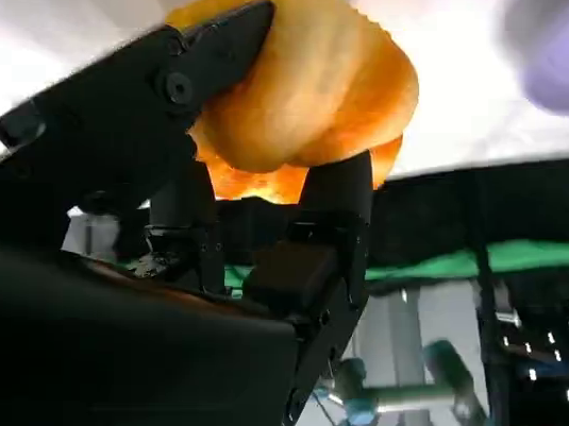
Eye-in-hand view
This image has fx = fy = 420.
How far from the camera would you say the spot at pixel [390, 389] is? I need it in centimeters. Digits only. 114.3
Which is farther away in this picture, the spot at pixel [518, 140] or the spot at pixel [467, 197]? spot at pixel [467, 197]
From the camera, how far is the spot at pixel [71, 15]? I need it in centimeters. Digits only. 19.6
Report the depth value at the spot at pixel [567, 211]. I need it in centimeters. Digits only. 76.7
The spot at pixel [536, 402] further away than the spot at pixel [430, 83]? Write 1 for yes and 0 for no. 1
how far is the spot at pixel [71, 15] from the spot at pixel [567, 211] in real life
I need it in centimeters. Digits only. 86.0
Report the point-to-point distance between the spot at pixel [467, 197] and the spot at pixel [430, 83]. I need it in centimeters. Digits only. 57.5
